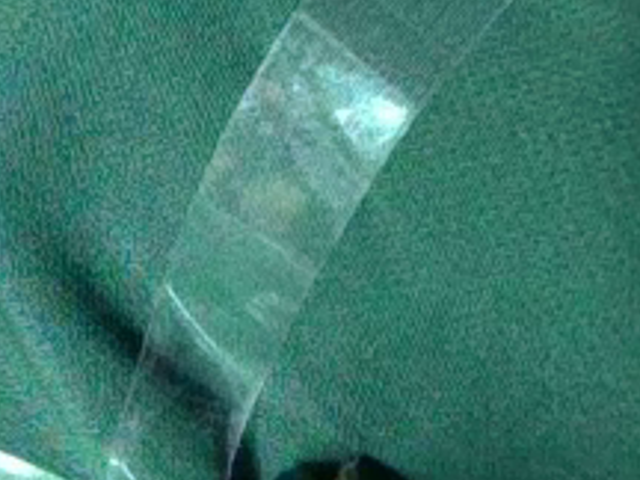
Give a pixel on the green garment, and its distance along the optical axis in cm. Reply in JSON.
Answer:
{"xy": [117, 19], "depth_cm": 12.7}

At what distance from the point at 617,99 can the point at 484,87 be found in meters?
0.02

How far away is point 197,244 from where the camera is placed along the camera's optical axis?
0.406ft

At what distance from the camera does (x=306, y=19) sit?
0.415 feet

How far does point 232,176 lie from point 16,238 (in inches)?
1.18

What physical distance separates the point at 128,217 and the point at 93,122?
1.3 cm

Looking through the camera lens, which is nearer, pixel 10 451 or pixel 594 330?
pixel 594 330

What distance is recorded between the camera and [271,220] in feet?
0.40

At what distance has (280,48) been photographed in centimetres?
12.6

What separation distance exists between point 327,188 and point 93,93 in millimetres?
34

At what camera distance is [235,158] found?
12.4 cm

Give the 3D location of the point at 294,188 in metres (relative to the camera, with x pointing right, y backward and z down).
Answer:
(-0.003, -0.122, -0.007)

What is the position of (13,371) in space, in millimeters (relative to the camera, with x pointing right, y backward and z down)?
(-41, -131, 18)

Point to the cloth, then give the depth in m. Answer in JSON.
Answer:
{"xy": [576, 226], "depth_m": 0.114}

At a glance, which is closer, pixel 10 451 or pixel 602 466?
pixel 602 466

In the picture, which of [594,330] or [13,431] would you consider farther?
[13,431]

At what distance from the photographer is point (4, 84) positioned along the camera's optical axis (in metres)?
0.13

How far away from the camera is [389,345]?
0.381 ft

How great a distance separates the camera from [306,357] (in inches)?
4.68
